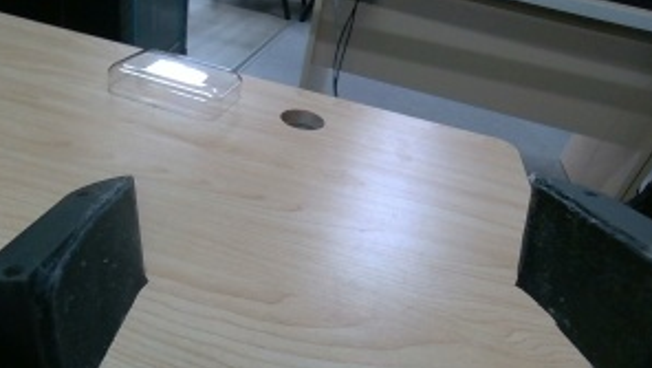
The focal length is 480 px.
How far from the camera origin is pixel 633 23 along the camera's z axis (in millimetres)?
1201

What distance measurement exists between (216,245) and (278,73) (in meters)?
1.763

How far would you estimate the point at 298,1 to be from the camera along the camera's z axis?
298.9cm

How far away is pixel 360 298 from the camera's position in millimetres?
315

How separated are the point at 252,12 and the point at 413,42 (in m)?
1.758

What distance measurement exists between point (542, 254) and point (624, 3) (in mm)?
1360

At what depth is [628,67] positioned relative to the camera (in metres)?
1.266

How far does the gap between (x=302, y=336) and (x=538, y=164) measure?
5.367 feet

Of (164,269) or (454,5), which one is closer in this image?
(164,269)

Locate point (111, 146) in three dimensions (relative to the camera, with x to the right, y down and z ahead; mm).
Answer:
(-190, -33, 414)

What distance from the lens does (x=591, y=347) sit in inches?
3.34

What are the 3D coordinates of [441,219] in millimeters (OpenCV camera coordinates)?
(97, 30, 410)

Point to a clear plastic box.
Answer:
(175, 78)

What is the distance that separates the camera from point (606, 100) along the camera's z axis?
51.68 inches

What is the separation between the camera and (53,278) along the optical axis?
0.205 ft

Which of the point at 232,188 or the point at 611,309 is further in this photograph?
the point at 232,188

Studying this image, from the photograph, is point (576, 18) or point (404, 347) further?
point (576, 18)

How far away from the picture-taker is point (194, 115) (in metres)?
0.489
